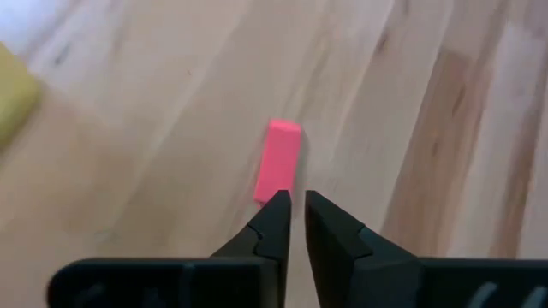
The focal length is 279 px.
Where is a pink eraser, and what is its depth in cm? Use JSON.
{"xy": [278, 161], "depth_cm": 15.6}
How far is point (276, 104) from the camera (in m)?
0.169
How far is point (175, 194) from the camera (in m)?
0.147
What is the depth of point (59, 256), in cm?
13.1
